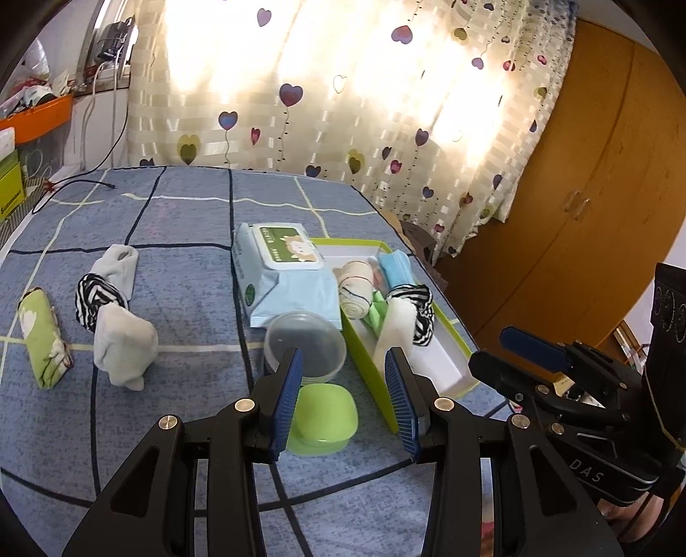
<question>What depth does the camera see pixel 218,271 at? A rough figure will do.</question>
<answer>308 mm</answer>
<question>What depth does the camera see pixel 416,426 at? A rough figure will do.</question>
<answer>70 mm</answer>
<question>What depth does the camera see pixel 525,401 at? A rough figure will do.</question>
<answer>101 mm</answer>
<question>What depth does the camera see pixel 354,197 at? A rough figure will do.</question>
<answer>632 mm</answer>
<question>What depth does the camera see pixel 511,307 at? A rough figure will do.</question>
<answer>905 mm</answer>
